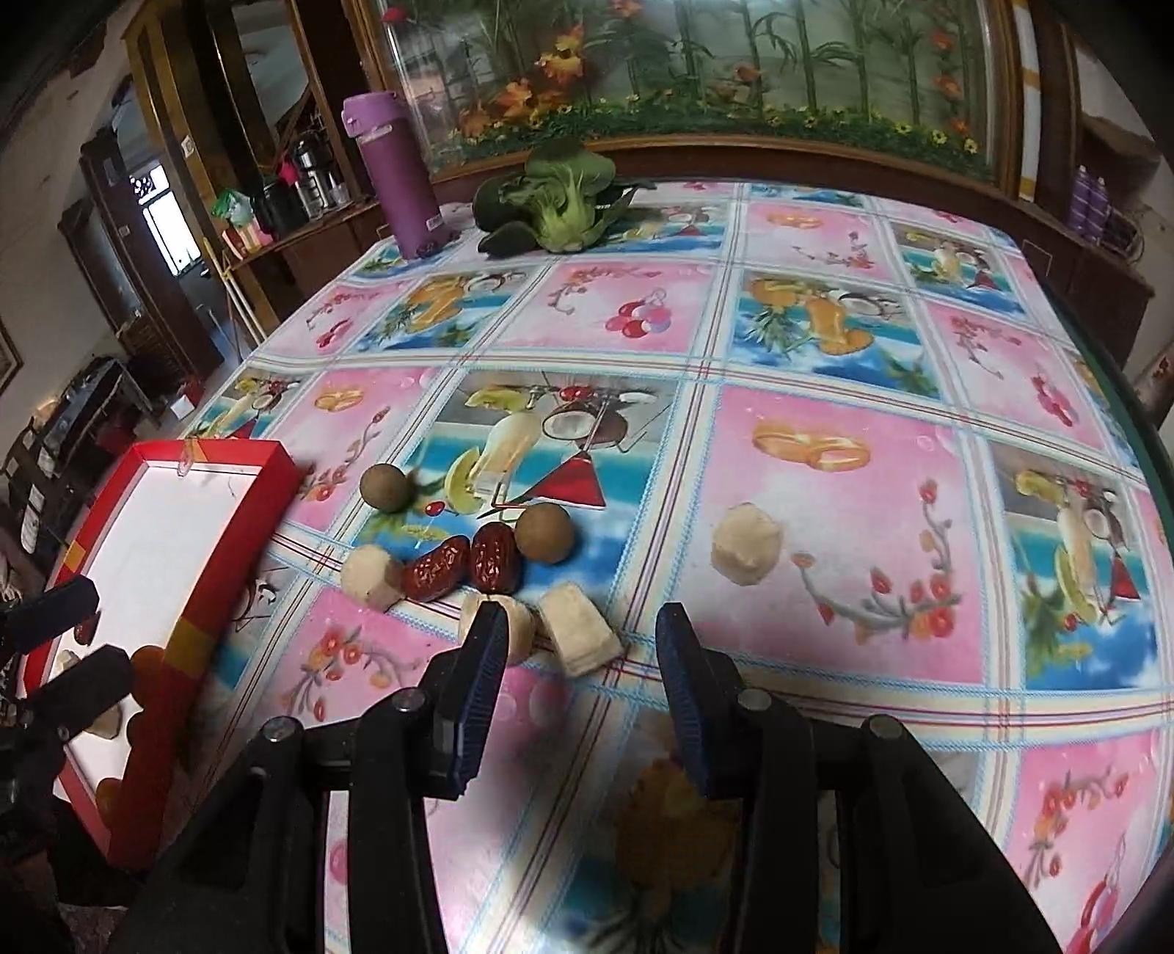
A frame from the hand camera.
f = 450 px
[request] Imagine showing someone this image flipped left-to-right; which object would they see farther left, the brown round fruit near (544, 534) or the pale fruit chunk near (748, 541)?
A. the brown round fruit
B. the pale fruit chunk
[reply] B. the pale fruit chunk
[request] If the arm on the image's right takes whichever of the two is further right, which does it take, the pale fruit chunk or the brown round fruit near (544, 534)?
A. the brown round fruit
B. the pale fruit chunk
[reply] B. the pale fruit chunk
